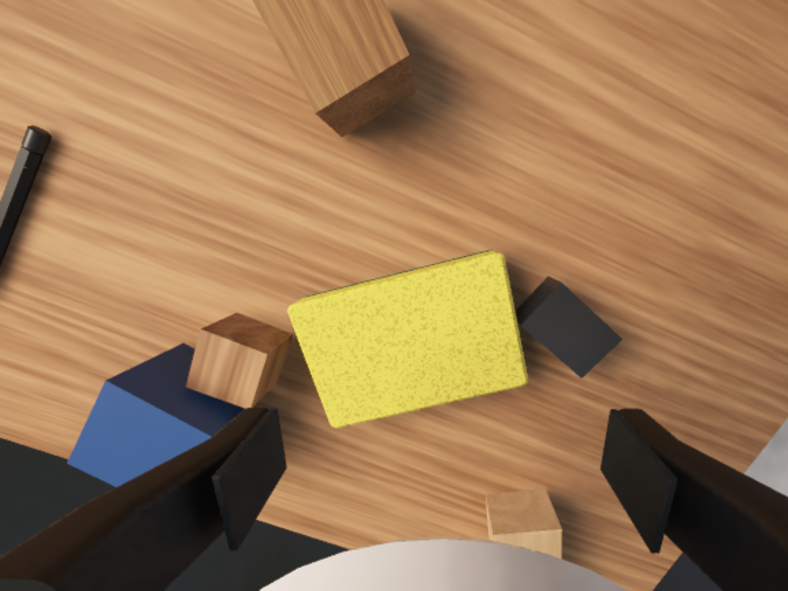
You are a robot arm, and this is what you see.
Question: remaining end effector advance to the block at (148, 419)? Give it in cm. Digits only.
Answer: 4.9

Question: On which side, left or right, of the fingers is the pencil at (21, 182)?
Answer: left

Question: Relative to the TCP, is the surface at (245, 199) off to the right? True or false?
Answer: False.

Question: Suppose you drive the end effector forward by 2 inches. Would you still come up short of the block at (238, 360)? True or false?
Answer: True.

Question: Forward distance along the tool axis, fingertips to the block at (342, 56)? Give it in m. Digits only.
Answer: 0.066

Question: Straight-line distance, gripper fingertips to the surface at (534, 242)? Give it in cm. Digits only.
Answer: 13.1

